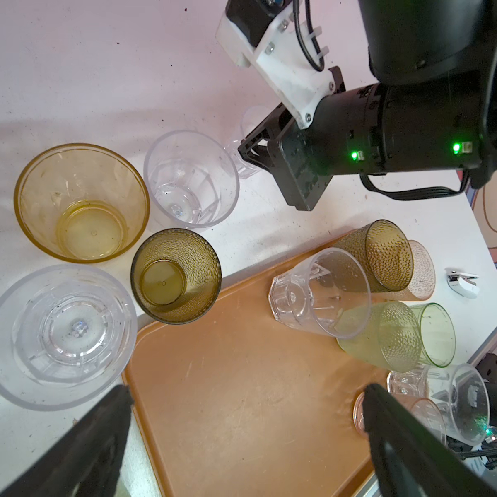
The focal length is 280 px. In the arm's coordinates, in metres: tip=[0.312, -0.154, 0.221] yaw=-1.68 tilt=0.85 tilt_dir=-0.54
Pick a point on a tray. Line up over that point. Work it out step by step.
Tray: at (246, 389)
Spot straight below the gripper: (152, 357)
Offset right in the picture ≈ 0.101 m
Offset up in the picture ≈ -0.034 m
Picture right, in the arm's axes = (cos(yaw), sin(yaw)) = (cos(-1.68), sin(-1.68)) = (-0.109, -0.994)
Picture up, in the arm's axes = (-sin(yaw), cos(yaw)) = (0.994, -0.109)
Move = offset right × picture right + offset up × picture up = 0.101 × (-0.109, -0.994) + (-0.034) × (0.994, -0.109) = (-0.045, -0.097) m
Target = tip + move = (0.312, -0.154) + (-0.045, -0.097) = (0.267, -0.251) m
Length of the move = √((-0.045)² + (-0.097)²) = 0.107 m
Already lined up (within 0.02 m)? 0.107 ≥ 0.02, so no
